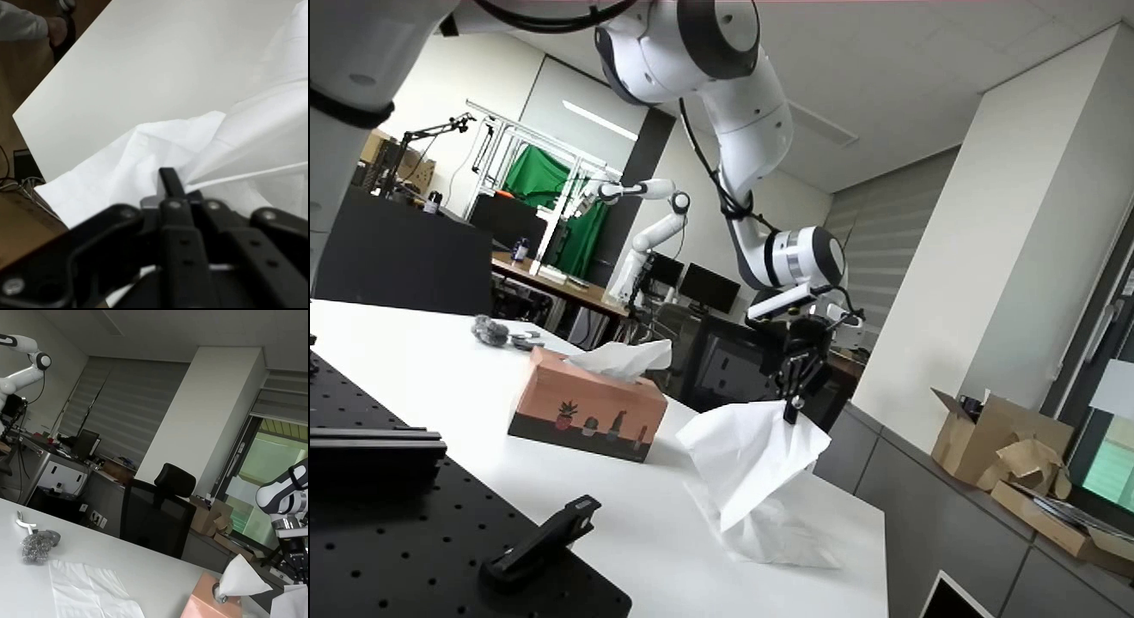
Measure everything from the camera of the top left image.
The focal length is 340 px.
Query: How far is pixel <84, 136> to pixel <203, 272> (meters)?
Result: 0.378
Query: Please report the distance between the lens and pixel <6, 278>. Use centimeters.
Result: 8.4
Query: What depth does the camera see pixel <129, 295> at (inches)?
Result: 3.4
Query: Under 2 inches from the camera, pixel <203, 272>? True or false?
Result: false
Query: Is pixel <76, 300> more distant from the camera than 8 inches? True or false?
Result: false
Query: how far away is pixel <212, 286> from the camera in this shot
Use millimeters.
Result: 80
